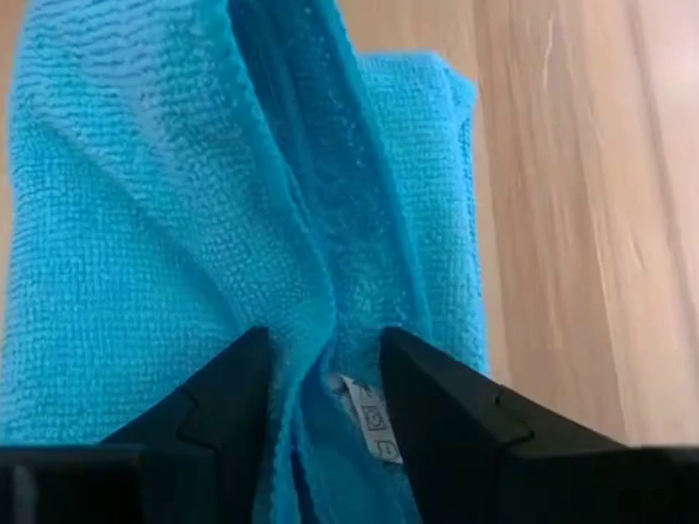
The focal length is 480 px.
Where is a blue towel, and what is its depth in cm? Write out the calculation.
Position in the image: (313, 313)
Opposite edges: (10, 261), (476, 261)
Apparent span = 476 - 10 = 466 px
Physical span ≈ 10.9 cm
Depth = focal length × physical span / apparent span = 480 × 10.9 / 466 = 11.2 cm
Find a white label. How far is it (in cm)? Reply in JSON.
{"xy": [367, 415], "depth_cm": 10.6}
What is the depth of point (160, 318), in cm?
10.7
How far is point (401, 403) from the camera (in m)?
0.093
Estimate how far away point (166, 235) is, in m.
0.109
